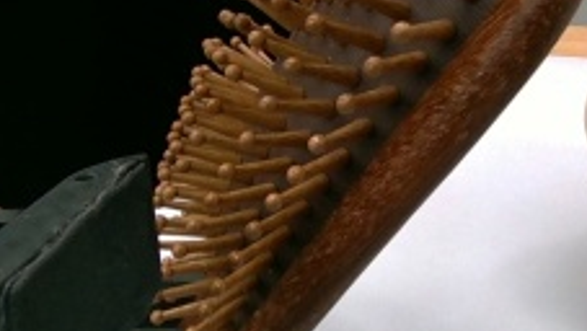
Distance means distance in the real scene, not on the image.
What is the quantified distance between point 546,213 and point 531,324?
77 mm

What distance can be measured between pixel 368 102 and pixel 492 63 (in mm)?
25

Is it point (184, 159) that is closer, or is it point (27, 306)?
point (27, 306)

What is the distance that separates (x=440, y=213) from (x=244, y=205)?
0.768 feet

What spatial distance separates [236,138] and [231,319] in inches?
1.51

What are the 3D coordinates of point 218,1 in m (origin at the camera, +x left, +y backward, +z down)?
(0.180, -1.393, -0.405)

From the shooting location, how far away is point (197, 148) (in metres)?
0.134

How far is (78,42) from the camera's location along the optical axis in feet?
4.028

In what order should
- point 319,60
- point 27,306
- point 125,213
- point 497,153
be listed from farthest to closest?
point 497,153 > point 319,60 > point 125,213 > point 27,306

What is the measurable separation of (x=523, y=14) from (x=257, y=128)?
6.4 centimetres

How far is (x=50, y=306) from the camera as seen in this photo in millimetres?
69

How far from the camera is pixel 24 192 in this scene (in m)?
1.248

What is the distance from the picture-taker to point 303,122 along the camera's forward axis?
0.114 metres

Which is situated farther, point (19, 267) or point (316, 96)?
point (316, 96)

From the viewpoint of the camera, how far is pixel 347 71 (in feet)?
0.342

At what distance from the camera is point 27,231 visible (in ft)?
0.241

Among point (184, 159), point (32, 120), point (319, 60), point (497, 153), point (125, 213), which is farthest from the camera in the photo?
point (32, 120)

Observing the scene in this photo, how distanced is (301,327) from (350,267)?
0.017 meters

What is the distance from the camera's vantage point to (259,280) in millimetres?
116

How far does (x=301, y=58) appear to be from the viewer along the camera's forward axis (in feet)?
0.370

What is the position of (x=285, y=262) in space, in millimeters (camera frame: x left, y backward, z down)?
(1, -111, 19)

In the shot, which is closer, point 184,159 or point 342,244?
point 342,244

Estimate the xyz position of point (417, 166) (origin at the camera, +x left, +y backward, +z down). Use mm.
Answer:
(-19, -86, 0)
